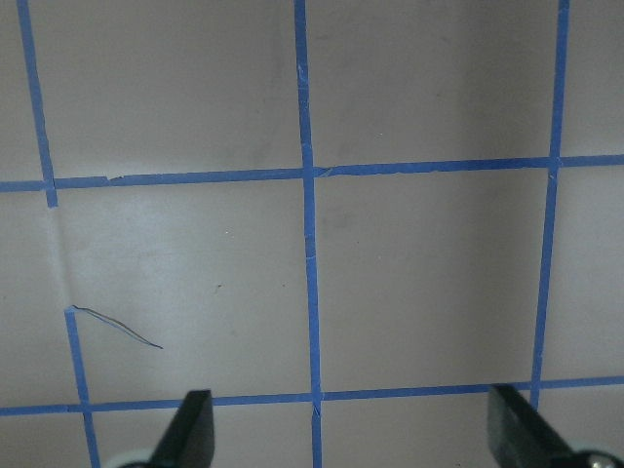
How far off is the point at x=238, y=357 from whoever took this picture, in cm? Round it.
Answer:
I'd say 48 cm.
Estimate depth: the point at x=443, y=320. Give it in cm. Round it.
Answer:
Around 47 cm.
I need the actual distance from the point at x=159, y=426 to the point at x=398, y=372, not the on-screen one. Give it in cm. Round it.
Answer:
26 cm or so.
what's the real distance the point at x=443, y=320 to the point at x=551, y=136
Give it in cm. Round it.
Answer:
My estimate is 21 cm.
How far off is the point at x=590, y=184 from whoever took this picture, in cm? Round it.
Answer:
45 cm or so.
What's the distance to the point at x=159, y=426 from the camera position, in cm? Round it.
Answer:
That's 49 cm.
The point at x=398, y=372 is it farther from camera than the point at x=8, y=126? (Y/N)
Answer:
Y.
